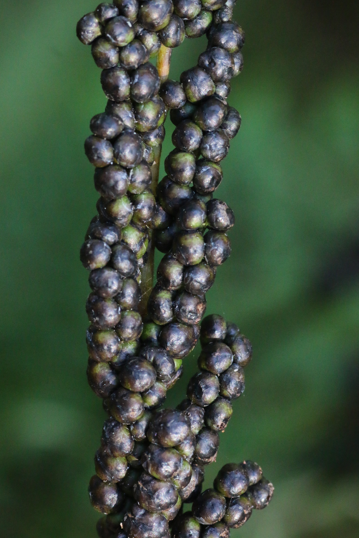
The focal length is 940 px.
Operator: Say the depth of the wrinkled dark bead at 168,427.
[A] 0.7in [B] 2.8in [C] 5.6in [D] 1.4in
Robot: [B] 2.8in
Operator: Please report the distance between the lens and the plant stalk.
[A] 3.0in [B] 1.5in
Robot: [A] 3.0in
